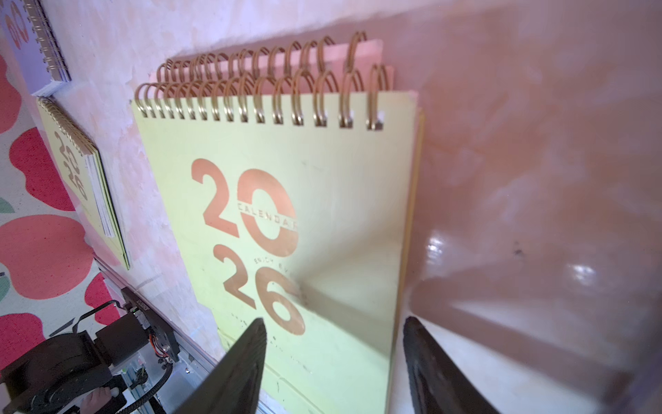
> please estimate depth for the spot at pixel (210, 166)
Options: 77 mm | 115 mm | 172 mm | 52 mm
115 mm
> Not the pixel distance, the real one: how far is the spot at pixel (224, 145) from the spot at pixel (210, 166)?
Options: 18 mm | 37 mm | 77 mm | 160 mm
18 mm
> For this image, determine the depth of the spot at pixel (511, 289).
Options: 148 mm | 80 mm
80 mm
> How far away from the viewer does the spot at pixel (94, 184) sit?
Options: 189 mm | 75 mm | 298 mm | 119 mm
298 mm
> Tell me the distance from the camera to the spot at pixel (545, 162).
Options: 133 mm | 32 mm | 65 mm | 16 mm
65 mm
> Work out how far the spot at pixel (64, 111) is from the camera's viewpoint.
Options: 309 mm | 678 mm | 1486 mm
309 mm
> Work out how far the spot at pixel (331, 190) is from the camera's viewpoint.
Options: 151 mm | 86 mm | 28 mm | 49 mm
86 mm
